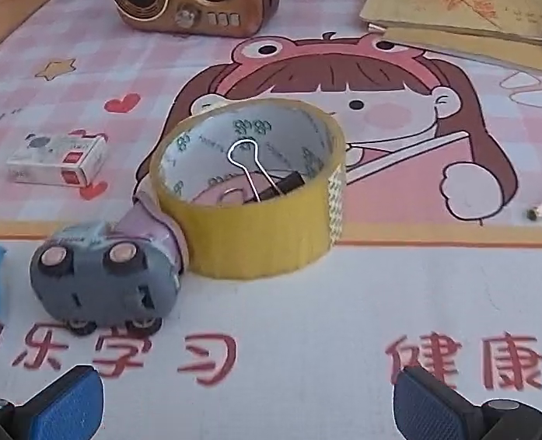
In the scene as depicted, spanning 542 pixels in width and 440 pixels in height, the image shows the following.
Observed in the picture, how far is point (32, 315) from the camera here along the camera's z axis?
25.0 cm

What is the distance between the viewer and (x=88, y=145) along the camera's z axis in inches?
12.49

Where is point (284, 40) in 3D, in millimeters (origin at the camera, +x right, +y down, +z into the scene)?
(11, -136, 425)

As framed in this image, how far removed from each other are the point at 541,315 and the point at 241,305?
0.422 feet

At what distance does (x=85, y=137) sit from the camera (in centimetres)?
32.5

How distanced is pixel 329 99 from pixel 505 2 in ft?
0.667

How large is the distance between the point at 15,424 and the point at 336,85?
31.9cm

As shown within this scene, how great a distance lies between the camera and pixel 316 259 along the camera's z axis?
0.852ft

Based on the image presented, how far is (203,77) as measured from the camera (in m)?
0.392

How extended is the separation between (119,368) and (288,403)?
0.071 metres

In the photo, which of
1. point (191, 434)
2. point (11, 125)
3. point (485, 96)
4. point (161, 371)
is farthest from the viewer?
point (11, 125)

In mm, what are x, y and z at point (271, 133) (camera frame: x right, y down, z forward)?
(0, -43, 284)

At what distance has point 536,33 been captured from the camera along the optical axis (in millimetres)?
391

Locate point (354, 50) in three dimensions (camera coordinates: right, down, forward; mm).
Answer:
(60, -121, 402)

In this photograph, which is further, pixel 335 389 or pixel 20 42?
pixel 20 42

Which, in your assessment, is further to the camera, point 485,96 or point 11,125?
point 11,125

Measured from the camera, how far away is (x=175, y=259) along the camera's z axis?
0.237 meters

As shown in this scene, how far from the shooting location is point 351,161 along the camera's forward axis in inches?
12.19

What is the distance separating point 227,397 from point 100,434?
5.1cm

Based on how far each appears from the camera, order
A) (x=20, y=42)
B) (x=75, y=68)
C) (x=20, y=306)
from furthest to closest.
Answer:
(x=20, y=42), (x=75, y=68), (x=20, y=306)

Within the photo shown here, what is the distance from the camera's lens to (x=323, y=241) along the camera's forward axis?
257 mm

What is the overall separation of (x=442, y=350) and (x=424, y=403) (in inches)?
4.61

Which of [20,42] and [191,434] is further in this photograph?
[20,42]
